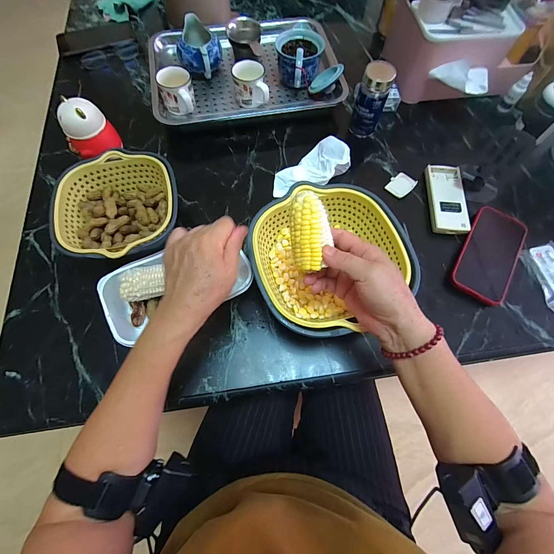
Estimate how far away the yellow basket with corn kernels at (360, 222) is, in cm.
40.4
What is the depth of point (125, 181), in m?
0.396
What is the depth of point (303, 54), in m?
0.505
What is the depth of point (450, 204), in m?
0.483
